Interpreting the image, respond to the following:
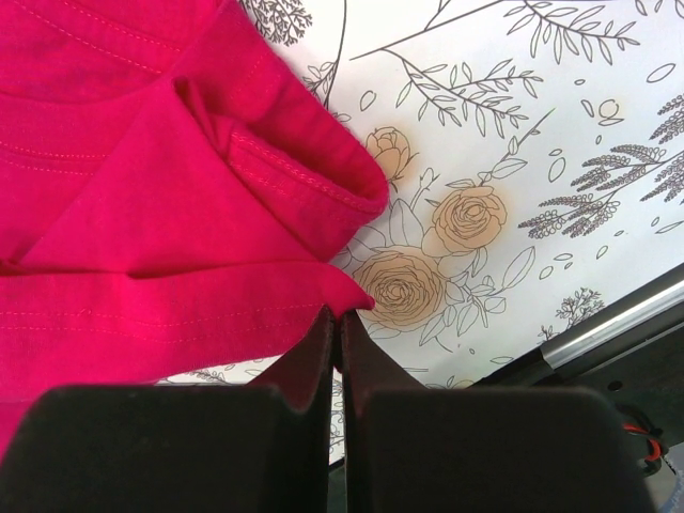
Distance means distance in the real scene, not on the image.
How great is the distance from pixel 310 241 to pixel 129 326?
0.250 ft

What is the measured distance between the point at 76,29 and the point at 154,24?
0.025 metres

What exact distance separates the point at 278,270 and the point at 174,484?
118mm

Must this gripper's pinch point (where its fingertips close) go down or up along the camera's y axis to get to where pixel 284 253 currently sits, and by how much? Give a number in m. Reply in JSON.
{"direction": "up", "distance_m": 0.022}

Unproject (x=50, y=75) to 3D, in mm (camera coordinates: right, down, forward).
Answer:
(-95, -61, 136)

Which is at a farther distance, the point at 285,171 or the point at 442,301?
the point at 442,301

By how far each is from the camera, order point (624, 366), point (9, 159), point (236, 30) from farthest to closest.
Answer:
point (624, 366), point (9, 159), point (236, 30)

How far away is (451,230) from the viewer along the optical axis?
0.160 m

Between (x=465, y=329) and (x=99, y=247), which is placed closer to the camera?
(x=99, y=247)

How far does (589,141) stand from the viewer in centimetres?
14.1

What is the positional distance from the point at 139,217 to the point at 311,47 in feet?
0.268

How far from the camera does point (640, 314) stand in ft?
0.570

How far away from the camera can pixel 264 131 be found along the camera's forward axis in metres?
0.133

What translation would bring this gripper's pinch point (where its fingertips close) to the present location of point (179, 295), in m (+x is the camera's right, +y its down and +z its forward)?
(-0.057, -0.007, 0.001)

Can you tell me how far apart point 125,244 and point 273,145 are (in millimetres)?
67

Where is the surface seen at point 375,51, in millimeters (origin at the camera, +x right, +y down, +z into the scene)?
(10, -66, 132)

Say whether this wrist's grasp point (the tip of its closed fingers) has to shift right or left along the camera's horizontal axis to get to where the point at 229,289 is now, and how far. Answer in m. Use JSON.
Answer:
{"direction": "left", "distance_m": 0.039}

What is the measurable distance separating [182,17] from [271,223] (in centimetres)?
6.8

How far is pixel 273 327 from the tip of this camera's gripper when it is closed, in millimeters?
24

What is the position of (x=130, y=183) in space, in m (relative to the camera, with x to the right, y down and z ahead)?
(-0.071, -0.026, 0.140)

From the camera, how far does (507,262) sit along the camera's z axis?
165 mm

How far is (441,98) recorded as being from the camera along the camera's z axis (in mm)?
137

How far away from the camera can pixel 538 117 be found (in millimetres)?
138

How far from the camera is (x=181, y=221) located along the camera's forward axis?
0.476 feet

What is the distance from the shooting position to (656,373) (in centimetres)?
18.2

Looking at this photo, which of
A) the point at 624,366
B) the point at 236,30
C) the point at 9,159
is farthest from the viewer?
the point at 624,366

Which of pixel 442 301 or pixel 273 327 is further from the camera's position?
pixel 442 301
